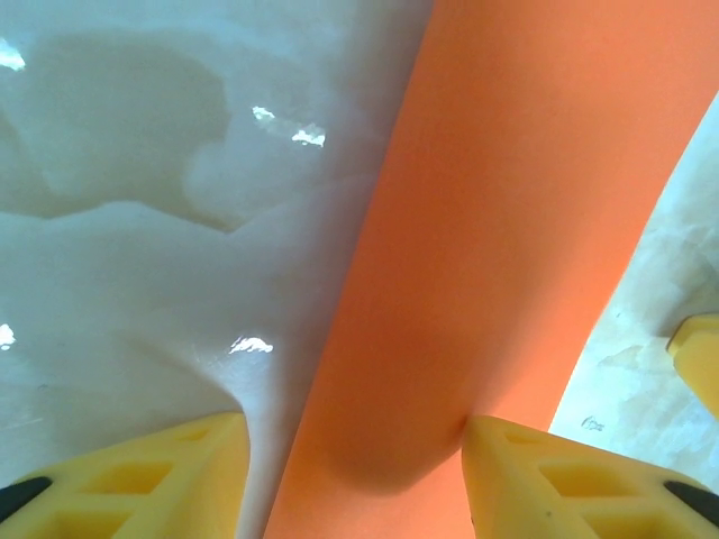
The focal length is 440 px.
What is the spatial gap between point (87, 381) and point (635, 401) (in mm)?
167

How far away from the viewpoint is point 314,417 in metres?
0.10

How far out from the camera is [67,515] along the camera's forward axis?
0.189 feet

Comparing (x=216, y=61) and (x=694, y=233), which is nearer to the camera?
(x=216, y=61)

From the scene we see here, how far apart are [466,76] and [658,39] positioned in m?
0.05

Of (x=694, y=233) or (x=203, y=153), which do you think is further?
(x=694, y=233)

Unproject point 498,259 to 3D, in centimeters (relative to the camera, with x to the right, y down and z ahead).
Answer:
(3.1, -0.3, 9.3)

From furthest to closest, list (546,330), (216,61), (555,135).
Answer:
(546,330) → (555,135) → (216,61)

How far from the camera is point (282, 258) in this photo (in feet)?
0.26

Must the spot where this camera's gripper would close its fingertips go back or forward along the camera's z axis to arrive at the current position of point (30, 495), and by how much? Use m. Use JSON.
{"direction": "back", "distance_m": 0.034}

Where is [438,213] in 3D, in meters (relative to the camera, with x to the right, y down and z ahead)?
(0.016, -0.011, 0.084)

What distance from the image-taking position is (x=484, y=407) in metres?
0.11

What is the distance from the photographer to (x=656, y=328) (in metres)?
0.14

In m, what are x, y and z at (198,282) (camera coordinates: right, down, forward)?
(-0.027, 0.002, 0.076)

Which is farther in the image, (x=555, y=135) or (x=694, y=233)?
(x=694, y=233)

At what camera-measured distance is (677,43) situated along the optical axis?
3.72 inches

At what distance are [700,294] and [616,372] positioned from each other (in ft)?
0.12

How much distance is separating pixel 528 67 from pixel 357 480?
0.09 m

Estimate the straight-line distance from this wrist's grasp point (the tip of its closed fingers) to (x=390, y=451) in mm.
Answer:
13

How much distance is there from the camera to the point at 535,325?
10.7cm

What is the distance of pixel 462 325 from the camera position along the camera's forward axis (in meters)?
0.10

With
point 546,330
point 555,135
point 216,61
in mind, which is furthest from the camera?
point 546,330

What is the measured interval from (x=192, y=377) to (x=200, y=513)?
2.5cm

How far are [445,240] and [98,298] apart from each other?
6.2 cm

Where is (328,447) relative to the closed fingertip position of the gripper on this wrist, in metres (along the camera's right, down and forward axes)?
(-0.006, 0.005, 0.005)

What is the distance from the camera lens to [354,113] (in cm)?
7.5

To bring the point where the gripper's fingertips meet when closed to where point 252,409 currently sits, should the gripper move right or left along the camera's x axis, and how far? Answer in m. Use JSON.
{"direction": "left", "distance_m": 0.022}
